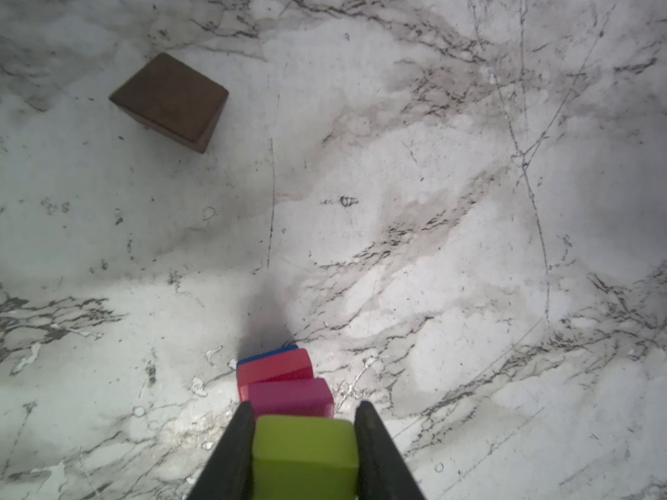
> Which word, left or right, makes 'the dark brown block at column 171, row 98 is not to the ___ of the gripper' true from the camera's view?
Right
> Reading the image from its top edge downward, does the orange-red block at column 288, row 366 come after the dark brown block at column 171, row 98?
Yes
> Were the orange-red block at column 288, row 366 and the dark brown block at column 171, row 98 swapped, would the camera then see the dark brown block at column 171, row 98 to the left or right of the orange-red block at column 288, row 366?
Right
